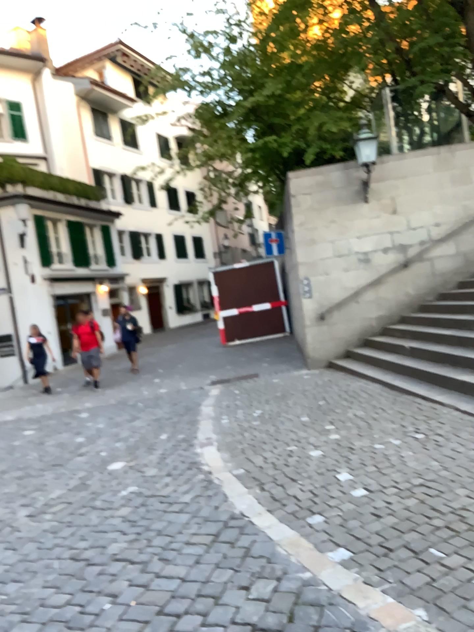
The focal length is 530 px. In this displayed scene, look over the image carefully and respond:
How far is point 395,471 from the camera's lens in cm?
381

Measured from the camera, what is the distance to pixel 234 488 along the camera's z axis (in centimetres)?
405

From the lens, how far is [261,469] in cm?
438

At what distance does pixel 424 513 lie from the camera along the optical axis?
310cm

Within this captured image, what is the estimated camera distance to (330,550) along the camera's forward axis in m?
2.86

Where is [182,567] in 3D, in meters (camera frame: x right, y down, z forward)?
(-0.29, 1.41, 2.91)

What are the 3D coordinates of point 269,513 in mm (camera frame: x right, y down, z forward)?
(218, 1338, 3482)

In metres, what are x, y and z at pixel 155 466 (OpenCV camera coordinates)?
(-0.74, 1.45, 4.90)

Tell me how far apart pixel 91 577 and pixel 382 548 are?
1601mm

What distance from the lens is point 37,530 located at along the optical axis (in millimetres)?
3738

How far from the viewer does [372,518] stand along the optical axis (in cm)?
315

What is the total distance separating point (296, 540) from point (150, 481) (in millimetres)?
1821

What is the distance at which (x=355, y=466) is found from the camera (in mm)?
4035

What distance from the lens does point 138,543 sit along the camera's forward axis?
331cm
